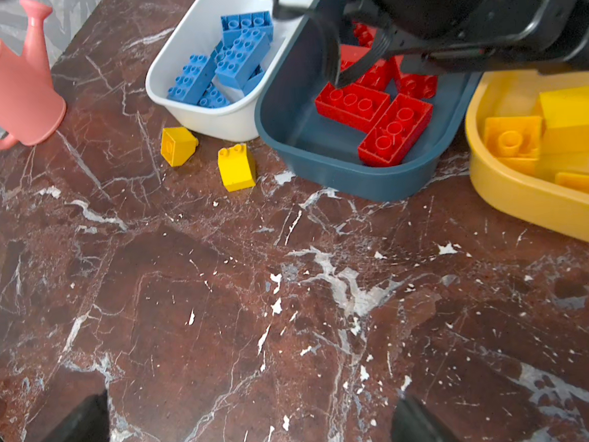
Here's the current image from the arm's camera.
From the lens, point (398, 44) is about 199 mm away.
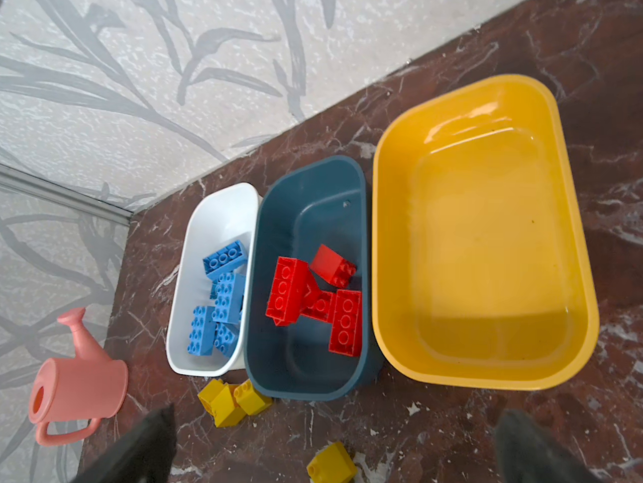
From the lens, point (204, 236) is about 562 mm away.
